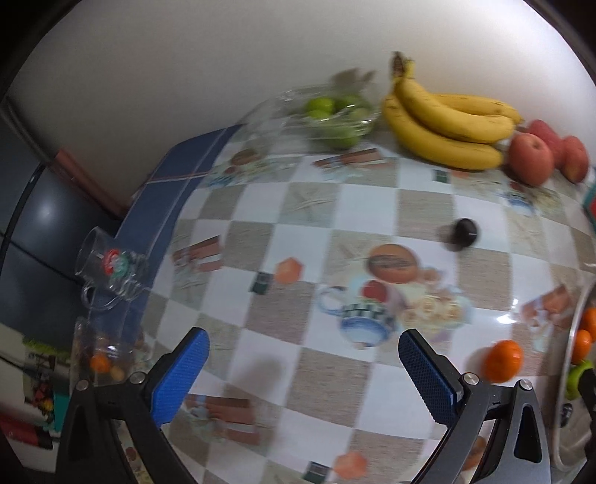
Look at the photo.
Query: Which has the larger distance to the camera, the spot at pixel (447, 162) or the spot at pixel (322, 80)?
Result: the spot at pixel (322, 80)
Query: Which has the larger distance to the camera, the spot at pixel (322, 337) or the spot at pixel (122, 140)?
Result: the spot at pixel (122, 140)
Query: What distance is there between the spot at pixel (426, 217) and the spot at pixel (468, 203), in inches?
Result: about 2.4 inches
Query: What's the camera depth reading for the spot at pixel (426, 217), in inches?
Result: about 8.4 inches
